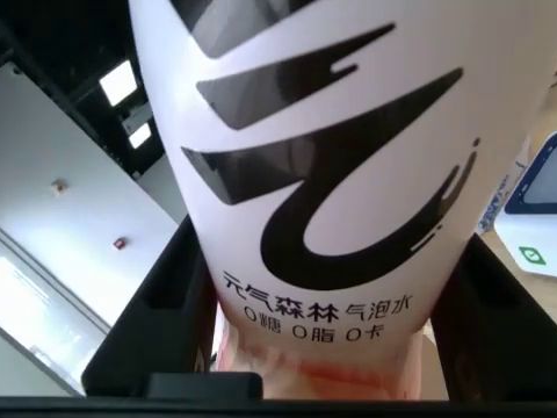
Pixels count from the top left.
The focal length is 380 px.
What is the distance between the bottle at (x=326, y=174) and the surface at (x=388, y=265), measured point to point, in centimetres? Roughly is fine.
2 centimetres

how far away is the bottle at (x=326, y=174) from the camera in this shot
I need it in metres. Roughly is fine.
0.06 metres

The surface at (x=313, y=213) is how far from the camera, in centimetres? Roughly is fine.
6 centimetres

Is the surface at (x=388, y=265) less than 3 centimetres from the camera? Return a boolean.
false

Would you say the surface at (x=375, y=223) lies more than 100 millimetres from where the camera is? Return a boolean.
false

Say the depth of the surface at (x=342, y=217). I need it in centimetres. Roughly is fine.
6 centimetres

